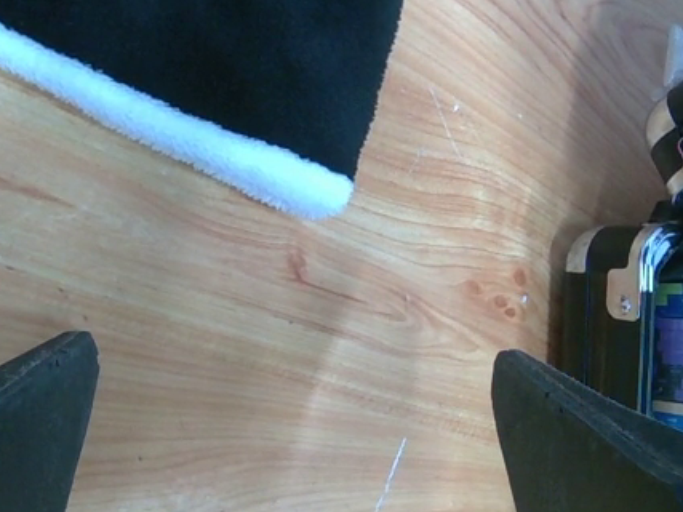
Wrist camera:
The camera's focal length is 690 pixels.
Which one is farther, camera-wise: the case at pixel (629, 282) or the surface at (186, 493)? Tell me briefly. The case at pixel (629, 282), I'd say.
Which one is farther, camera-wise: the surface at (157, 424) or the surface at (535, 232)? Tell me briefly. The surface at (535, 232), I'd say.
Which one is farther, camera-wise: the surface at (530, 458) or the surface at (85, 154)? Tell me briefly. The surface at (85, 154), I'd say.
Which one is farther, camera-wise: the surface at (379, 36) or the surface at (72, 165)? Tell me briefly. The surface at (379, 36), I'd say.
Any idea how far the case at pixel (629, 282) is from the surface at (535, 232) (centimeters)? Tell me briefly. Roughly 3 cm in a straight line.
